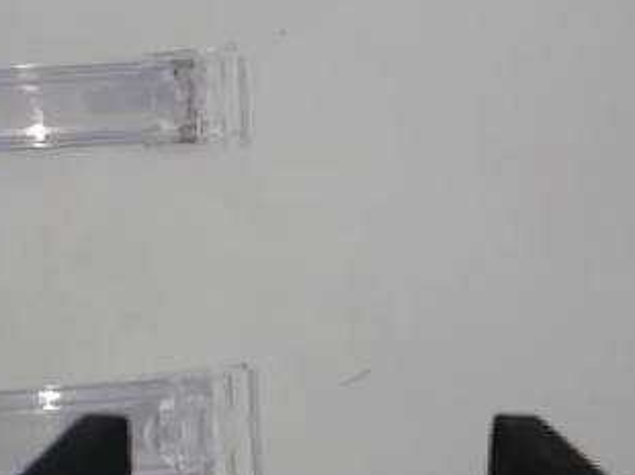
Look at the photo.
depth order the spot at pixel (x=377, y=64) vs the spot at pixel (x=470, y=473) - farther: spot at pixel (x=377, y=64)
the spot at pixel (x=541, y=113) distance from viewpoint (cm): 37
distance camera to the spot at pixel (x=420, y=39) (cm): 38
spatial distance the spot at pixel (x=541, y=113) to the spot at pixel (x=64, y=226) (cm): 18
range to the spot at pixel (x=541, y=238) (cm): 34
